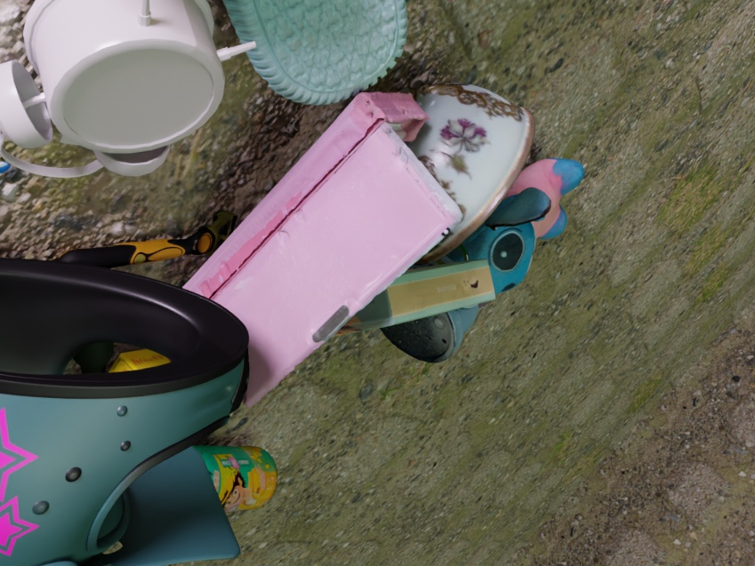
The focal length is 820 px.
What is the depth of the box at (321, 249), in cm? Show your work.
Edge pixels: (407, 94), (246, 403)
Physical span across the view ≈ 26.0 cm
Apparent span = √((407 - 246)² + (403 - 94)²) = 348 px
Distance from the camera = focal length × physical span / apparent span = 820 × 26.0 / 348 = 61.3 cm
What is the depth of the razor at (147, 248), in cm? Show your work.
Edge pixels: (59, 261), (236, 215)
Physical span across the view ≈ 13.6 cm
Apparent span = √((236 - 59)² + (261 - 215)²) = 183 px
Distance from the camera = focal length × physical span / apparent span = 820 × 13.6 / 183 = 60.9 cm
